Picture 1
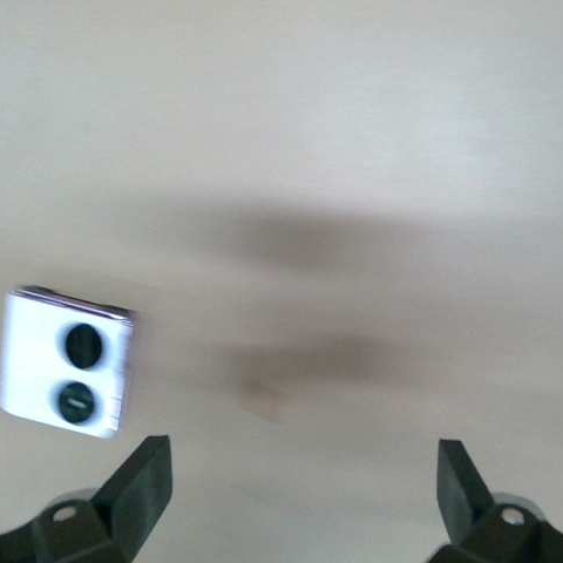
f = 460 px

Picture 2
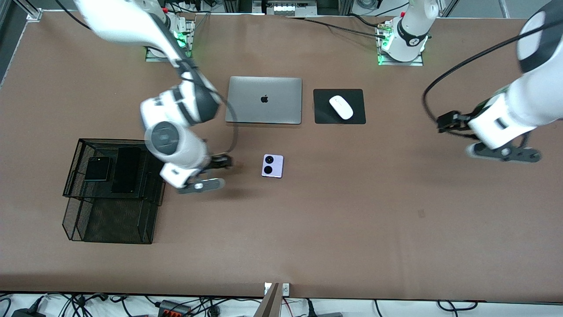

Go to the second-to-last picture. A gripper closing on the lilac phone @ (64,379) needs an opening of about eight centimetres.
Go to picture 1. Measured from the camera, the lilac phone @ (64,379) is twenty-nine centimetres away.
